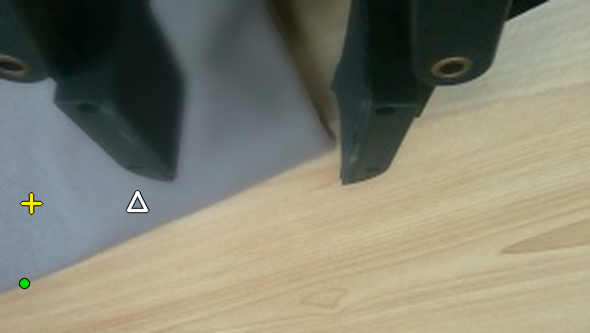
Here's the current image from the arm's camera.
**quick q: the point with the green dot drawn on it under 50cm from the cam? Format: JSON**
{"answer": true}

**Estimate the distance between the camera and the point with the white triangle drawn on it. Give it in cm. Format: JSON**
{"answer_cm": 18.0}

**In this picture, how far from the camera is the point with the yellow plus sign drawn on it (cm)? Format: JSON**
{"answer_cm": 18.8}

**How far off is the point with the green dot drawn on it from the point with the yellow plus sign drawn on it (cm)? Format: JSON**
{"answer_cm": 5.4}

